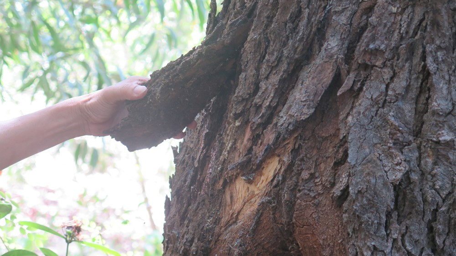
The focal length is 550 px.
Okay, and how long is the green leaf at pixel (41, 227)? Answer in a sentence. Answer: Measured end to end, the green leaf at pixel (41, 227) is approximately 7.6 cm.
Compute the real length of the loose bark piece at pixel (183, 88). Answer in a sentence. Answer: The overall length of the loose bark piece at pixel (183, 88) works out to 28.5 cm.
